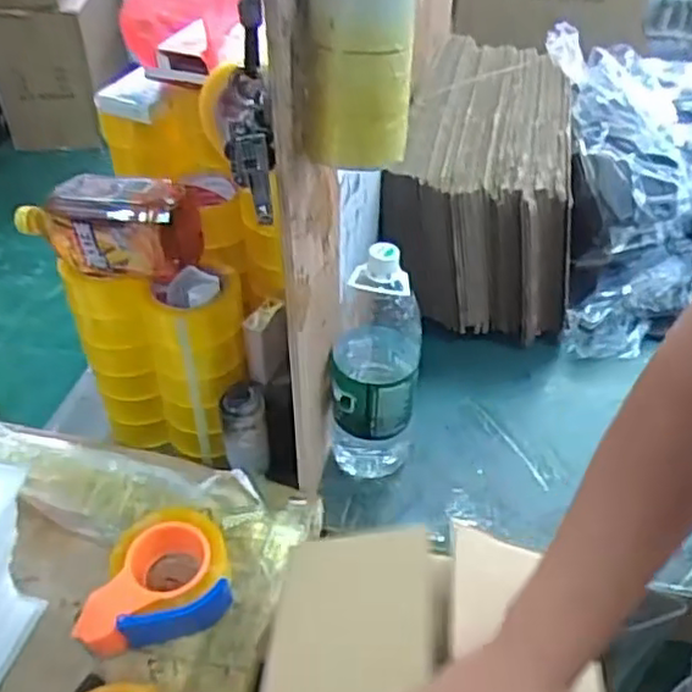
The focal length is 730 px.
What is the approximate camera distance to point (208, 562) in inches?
28.34

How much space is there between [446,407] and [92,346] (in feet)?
1.57

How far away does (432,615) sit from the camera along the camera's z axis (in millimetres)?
616

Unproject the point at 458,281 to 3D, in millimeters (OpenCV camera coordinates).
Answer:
(166, -95, 1076)

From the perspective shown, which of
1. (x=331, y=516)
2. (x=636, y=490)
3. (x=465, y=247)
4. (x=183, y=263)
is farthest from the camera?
(x=465, y=247)

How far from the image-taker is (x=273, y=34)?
533mm

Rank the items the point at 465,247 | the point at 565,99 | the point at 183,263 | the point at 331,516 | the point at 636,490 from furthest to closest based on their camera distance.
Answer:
1. the point at 565,99
2. the point at 465,247
3. the point at 331,516
4. the point at 183,263
5. the point at 636,490

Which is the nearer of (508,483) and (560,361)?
(508,483)

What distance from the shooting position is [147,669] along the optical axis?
2.245 feet

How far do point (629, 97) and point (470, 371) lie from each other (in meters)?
0.55

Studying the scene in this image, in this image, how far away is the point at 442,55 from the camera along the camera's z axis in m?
1.30

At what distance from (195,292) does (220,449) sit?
234 millimetres

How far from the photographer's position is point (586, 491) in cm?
45.6

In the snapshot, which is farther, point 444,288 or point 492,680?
point 444,288

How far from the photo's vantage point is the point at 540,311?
108.6 cm

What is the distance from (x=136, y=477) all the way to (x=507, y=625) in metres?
0.47

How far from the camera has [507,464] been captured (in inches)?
37.91

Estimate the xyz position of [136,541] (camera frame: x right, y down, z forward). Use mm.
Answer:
(-201, 188, 708)

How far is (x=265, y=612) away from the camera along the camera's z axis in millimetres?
726

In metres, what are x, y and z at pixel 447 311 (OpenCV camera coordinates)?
(0.154, -0.051, 1.104)

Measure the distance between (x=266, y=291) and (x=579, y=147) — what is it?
2.019 ft

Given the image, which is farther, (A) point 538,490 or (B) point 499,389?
(B) point 499,389

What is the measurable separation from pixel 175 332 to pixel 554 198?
53.4 cm
